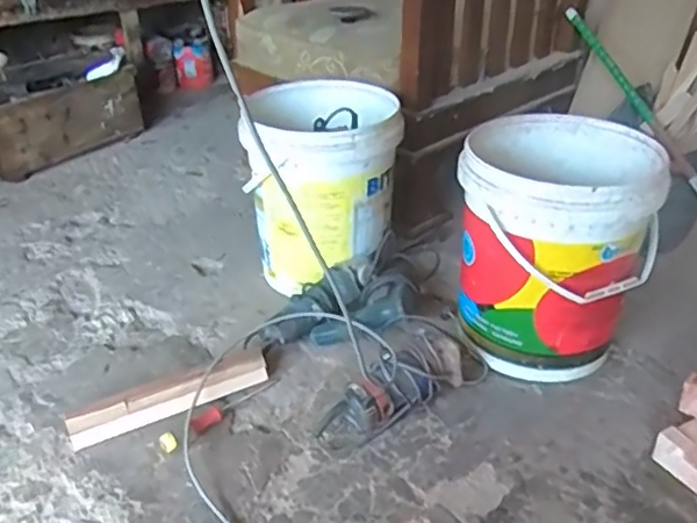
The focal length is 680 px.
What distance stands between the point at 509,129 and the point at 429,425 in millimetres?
530

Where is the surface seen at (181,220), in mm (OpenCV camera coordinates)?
(-417, -103, 1674)

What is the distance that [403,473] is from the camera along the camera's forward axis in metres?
0.99

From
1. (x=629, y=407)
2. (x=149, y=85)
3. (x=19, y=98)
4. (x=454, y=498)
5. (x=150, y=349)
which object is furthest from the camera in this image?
(x=149, y=85)

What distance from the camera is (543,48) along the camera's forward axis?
1.76 m

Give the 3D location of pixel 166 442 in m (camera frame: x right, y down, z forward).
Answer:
(-0.270, 0.268, 0.992)

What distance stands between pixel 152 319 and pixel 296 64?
0.67 meters

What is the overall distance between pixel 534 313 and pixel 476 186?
22.2 cm

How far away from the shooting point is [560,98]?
1.74 meters

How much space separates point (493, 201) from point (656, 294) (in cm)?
55.1

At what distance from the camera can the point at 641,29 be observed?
176.6 centimetres

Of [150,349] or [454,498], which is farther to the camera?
[150,349]

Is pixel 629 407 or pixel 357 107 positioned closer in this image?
pixel 629 407

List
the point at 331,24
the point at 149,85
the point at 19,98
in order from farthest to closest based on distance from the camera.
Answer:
the point at 149,85 > the point at 19,98 > the point at 331,24

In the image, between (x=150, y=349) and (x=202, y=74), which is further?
(x=202, y=74)

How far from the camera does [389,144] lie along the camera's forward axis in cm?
124.1

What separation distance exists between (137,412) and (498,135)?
763 millimetres

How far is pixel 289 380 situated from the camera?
1160mm

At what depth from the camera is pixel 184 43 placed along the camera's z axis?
2554 mm

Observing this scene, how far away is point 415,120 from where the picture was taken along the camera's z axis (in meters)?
1.43

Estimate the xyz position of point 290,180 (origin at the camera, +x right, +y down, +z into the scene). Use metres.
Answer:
(-0.104, -0.145, 1.213)

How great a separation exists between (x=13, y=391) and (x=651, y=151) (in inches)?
44.14

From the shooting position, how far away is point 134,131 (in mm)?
2087
